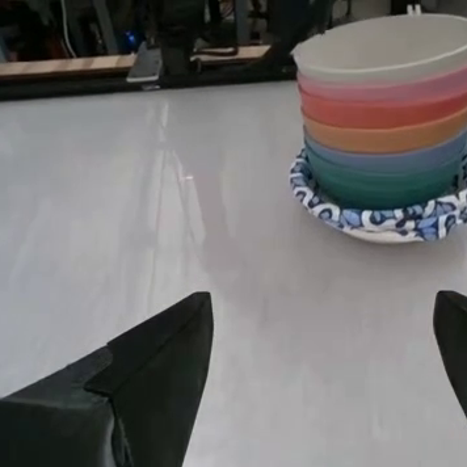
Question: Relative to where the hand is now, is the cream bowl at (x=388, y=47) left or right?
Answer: right

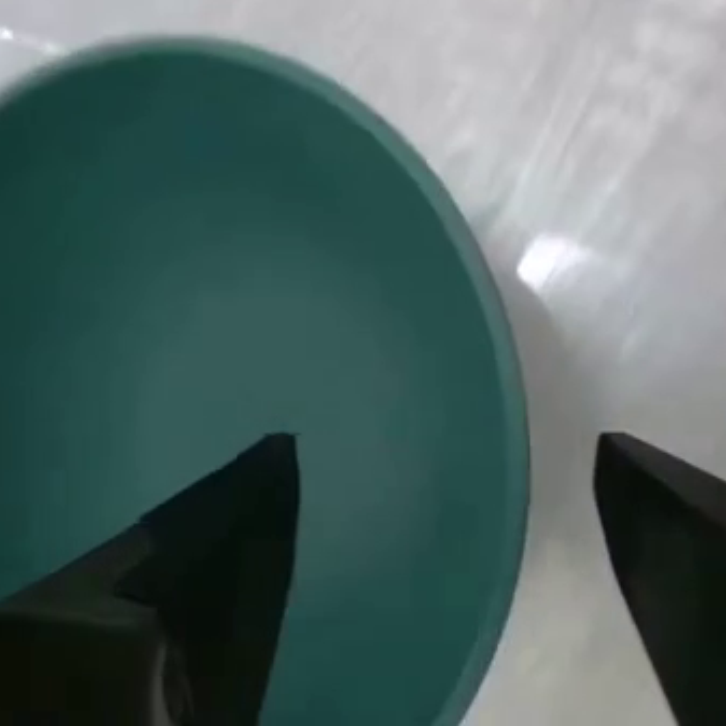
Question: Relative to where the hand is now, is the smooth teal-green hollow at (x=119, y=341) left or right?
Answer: left

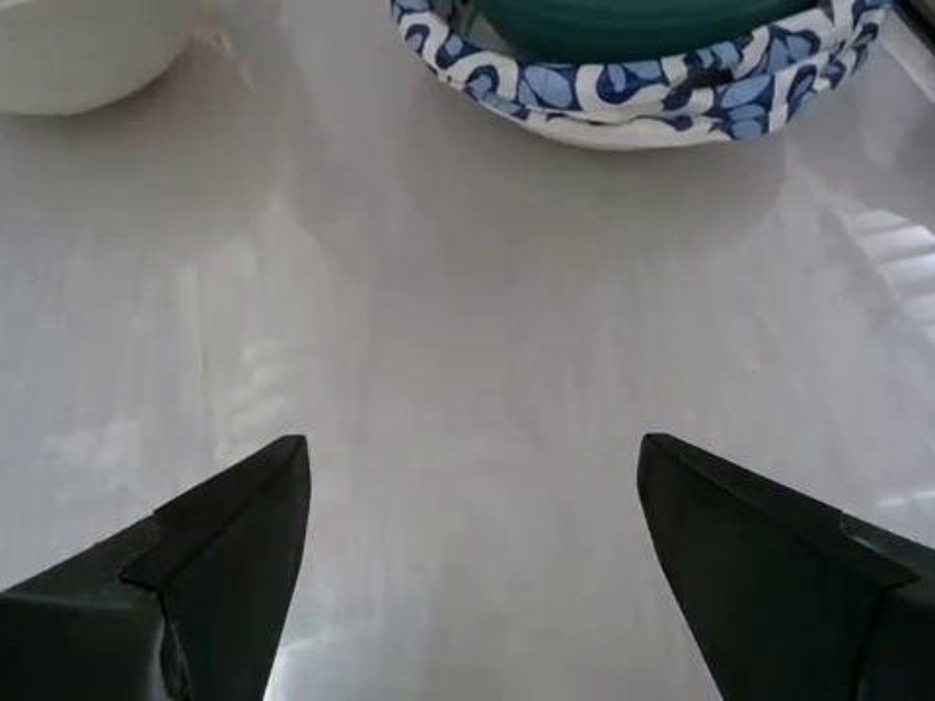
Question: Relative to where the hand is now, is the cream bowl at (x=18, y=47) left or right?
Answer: left

